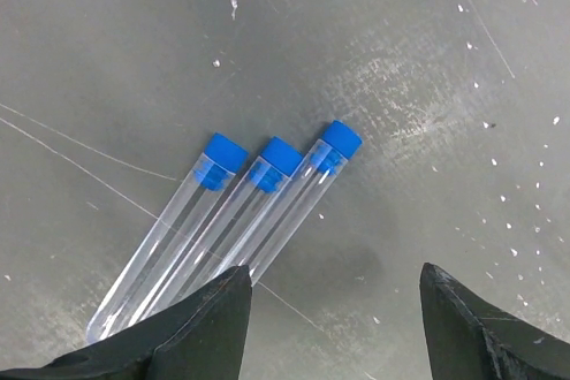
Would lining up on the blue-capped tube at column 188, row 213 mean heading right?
no
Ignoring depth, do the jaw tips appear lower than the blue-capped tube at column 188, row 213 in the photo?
yes
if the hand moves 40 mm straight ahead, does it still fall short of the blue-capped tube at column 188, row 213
no
